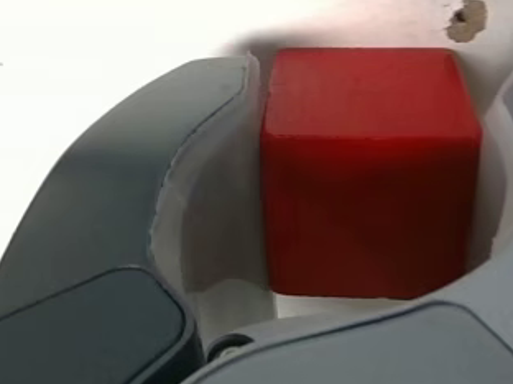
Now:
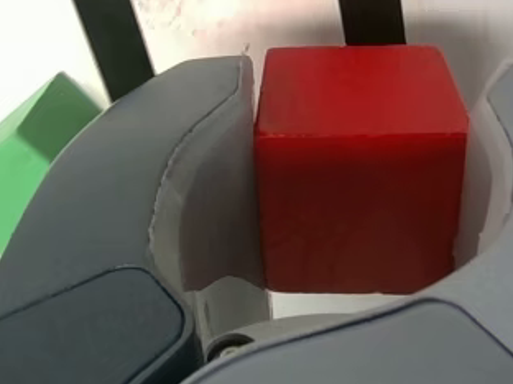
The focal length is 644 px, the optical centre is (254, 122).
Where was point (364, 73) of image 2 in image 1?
moved
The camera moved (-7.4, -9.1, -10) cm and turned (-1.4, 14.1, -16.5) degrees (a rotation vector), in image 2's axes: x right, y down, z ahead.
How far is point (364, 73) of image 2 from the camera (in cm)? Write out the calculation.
Same point in image 1: it moved, so can't triangulate
Estimated depth ≈ 13.7 cm
